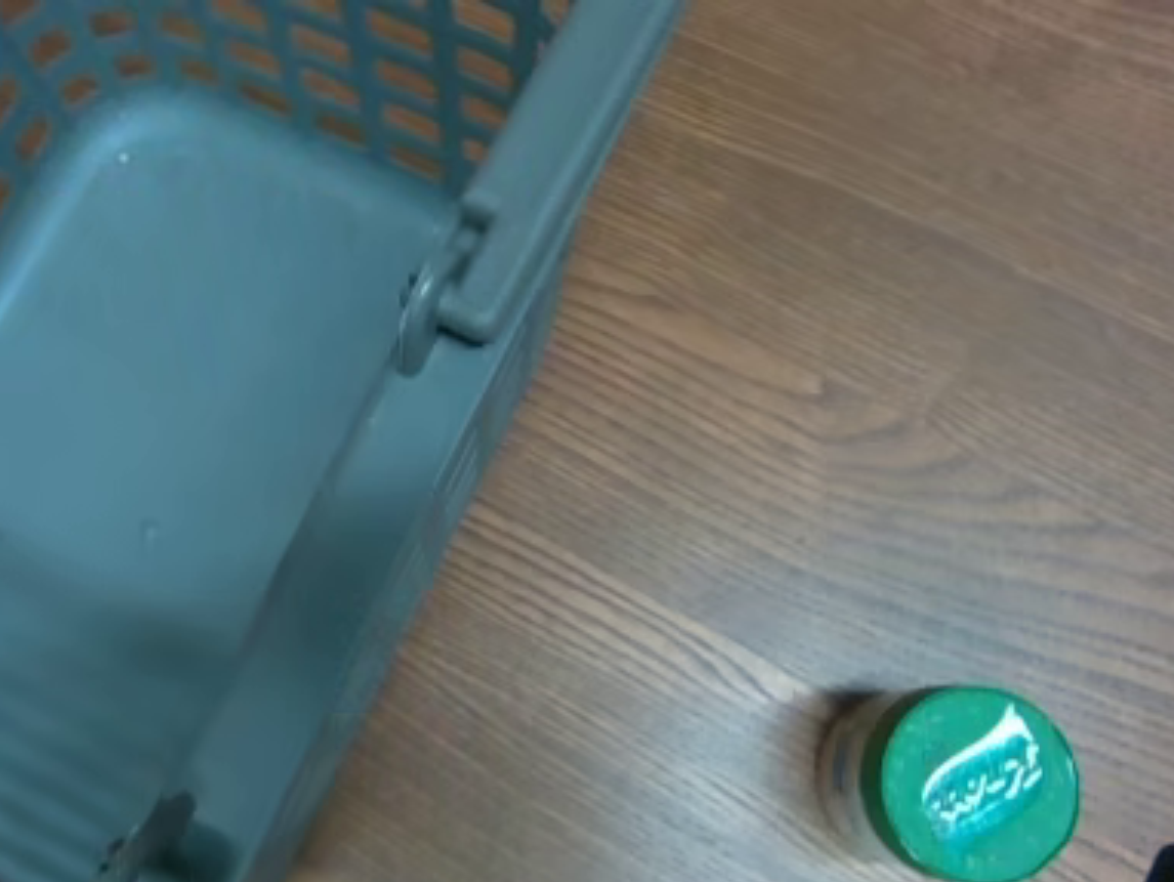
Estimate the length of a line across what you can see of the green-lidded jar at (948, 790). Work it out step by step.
Physical size ~ 6.1 cm
Edges: (948, 689), (948, 880)
Size in pixels = 880 - 689 = 191 px
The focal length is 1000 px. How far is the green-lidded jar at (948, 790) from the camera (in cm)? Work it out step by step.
Distance = focal length * physical size / size in pixels = 1000 * 6.1 / 191 = 31.9 cm
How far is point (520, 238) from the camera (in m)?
0.152
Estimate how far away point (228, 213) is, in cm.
44.8
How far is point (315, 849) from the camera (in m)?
0.408
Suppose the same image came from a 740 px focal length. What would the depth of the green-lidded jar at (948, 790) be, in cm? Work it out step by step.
Distance = focal length * physical size / size in pixels = 740 * 6.1 / 191 = 23.6 cm
